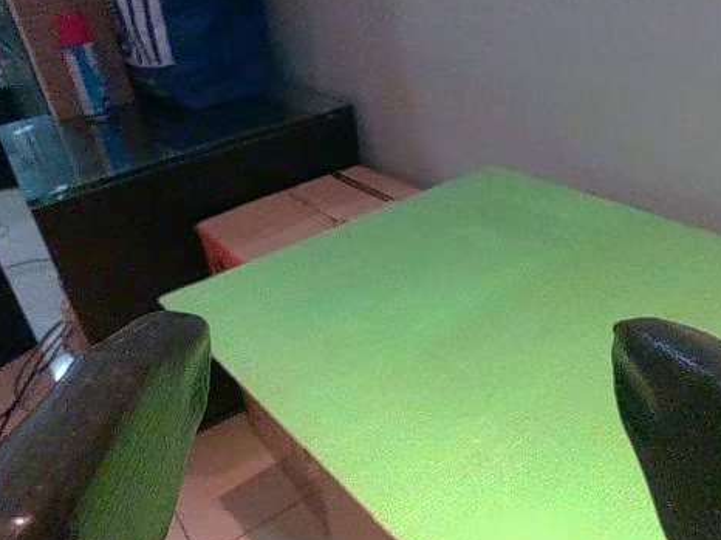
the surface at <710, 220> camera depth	62.2 centimeters
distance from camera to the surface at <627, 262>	57.4 centimeters
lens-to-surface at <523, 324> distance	50.3 centimeters
